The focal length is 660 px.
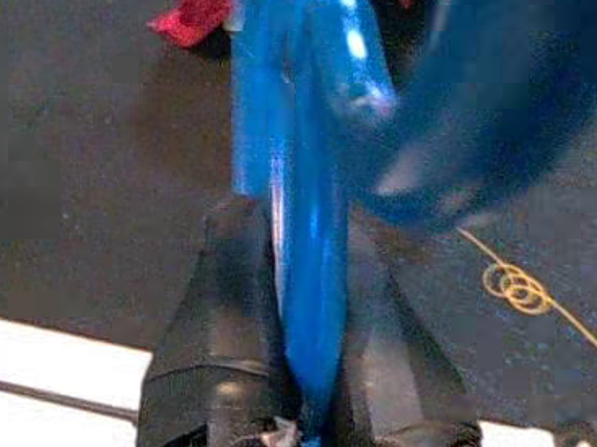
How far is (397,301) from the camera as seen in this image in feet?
0.255

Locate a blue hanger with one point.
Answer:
(288, 96)

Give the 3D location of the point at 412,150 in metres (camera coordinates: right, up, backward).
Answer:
(0.012, 0.008, -0.071)

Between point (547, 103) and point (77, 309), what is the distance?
98.4 cm

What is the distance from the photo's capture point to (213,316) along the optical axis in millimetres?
71

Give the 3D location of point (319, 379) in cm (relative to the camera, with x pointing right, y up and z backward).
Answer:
(0.2, -1.6, -6.9)

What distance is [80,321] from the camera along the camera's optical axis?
0.967m

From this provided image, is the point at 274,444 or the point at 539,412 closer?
the point at 274,444

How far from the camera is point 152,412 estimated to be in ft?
0.218

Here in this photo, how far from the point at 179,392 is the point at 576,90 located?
0.050 meters

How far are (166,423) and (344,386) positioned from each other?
0.057ft

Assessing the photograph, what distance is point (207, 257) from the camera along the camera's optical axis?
0.270ft

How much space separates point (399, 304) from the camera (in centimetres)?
7.7

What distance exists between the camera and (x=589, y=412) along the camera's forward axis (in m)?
0.938

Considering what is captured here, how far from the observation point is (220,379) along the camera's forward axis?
0.065m

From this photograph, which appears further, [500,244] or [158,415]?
[500,244]
